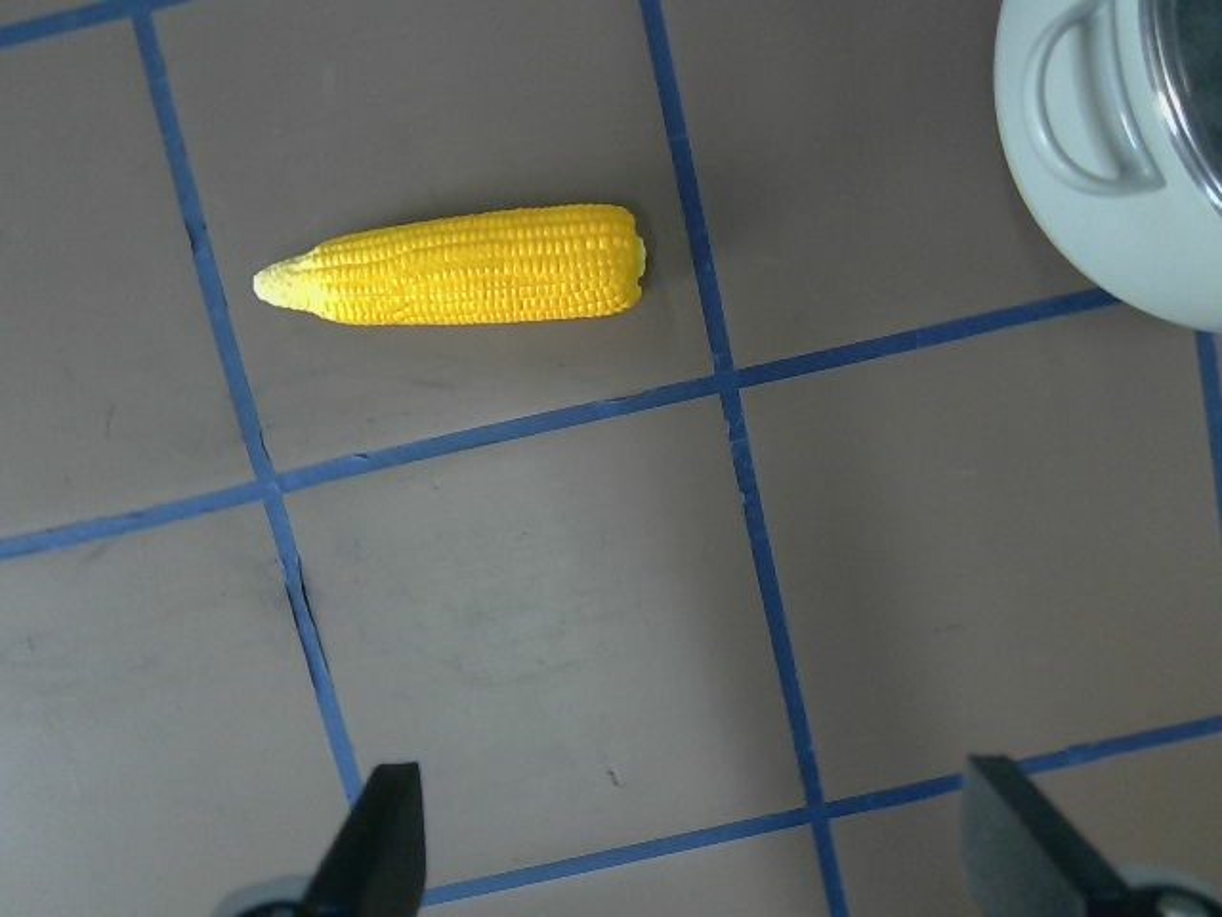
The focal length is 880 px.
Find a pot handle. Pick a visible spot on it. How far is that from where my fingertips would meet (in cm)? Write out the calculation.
Where the fingertips would meet: at (684, 778), depth ≈ 16.0 cm
Pot handle: at (1138, 176), depth ≈ 31.7 cm
Ahead = object depth - fingertip depth = 31.7 - 16.0 = 15.7 cm
Right of the fingertips ≈ 17.5 cm
Down from the fingertips ≈ -15.9 cm
Distance = √(ahead² + right² + down²) = √(15.7² + 17.5² + (-15.9)²) = 28.4 cm
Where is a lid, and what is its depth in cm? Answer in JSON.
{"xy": [1180, 27], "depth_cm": 30.1}
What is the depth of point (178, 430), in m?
0.448
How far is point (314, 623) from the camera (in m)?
0.461
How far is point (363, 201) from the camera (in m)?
0.434
